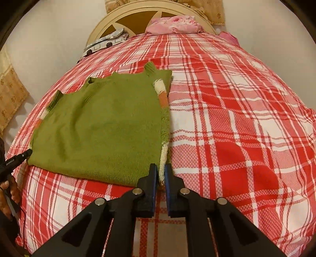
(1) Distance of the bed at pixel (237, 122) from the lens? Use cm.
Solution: The bed at pixel (237, 122) sits about 15.4 centimetres away.
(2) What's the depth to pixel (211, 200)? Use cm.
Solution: Somewhere near 7.0 centimetres.
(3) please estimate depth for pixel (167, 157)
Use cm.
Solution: 13.3 centimetres from the camera.
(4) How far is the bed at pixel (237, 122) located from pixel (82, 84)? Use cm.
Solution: Around 51.9 centimetres, point to point.
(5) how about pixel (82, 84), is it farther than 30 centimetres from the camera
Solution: yes
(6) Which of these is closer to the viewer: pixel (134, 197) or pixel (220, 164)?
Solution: It looks like pixel (134, 197) is nearer.
